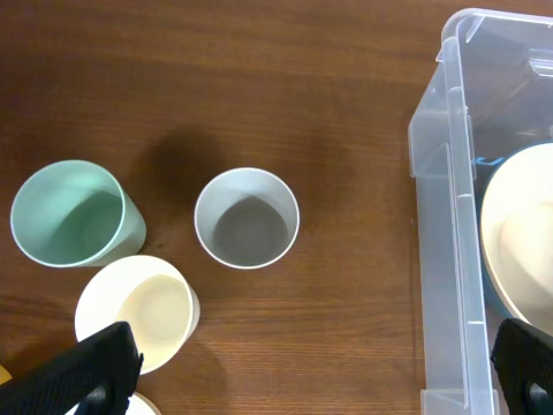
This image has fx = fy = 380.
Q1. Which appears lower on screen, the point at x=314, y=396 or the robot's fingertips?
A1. the point at x=314, y=396

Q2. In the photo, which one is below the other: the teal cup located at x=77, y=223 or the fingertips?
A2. the fingertips

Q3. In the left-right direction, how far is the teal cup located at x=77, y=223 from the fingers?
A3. left 21.4 cm

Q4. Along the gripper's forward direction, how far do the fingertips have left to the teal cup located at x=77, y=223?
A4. 21.9 cm

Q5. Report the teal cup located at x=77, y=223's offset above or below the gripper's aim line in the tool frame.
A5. down 8.4 cm

